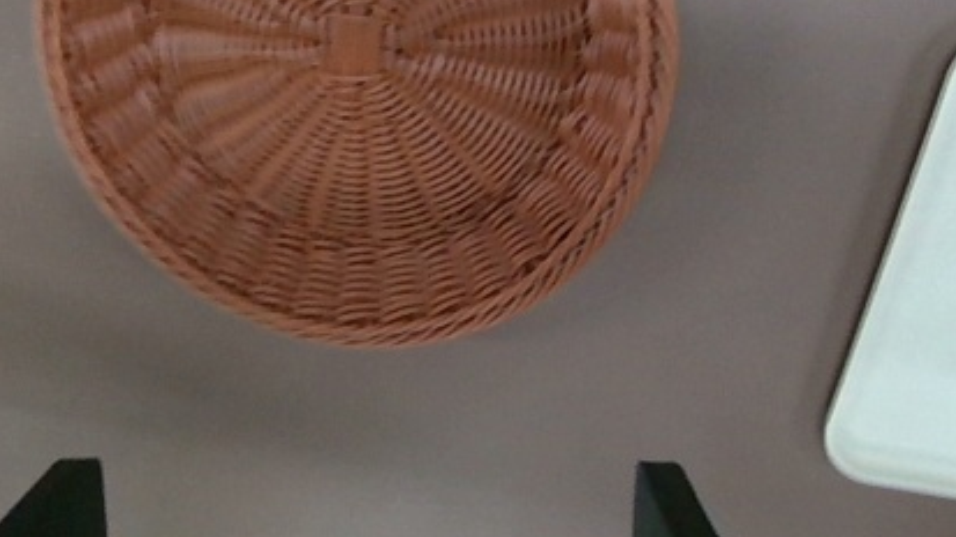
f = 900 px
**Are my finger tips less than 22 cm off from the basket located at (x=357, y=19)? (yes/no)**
No

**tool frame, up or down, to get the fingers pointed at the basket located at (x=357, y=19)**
Up

